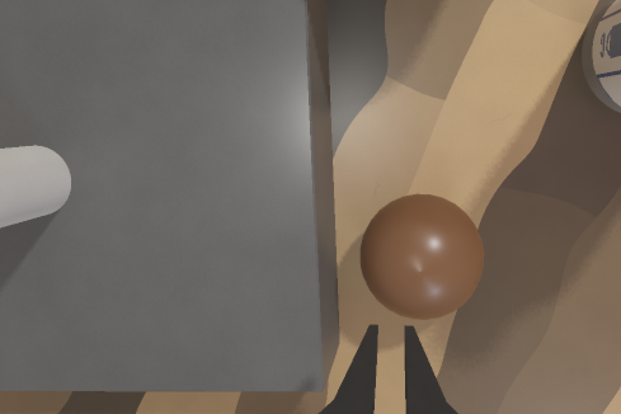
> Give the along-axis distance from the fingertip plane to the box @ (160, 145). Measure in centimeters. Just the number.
5.9
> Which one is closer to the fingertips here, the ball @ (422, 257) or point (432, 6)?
ball @ (422, 257)
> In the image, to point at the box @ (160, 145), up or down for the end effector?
up
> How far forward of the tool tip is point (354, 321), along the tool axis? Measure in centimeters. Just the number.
9.5
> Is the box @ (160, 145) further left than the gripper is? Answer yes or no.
yes
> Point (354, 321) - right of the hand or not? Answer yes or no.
no
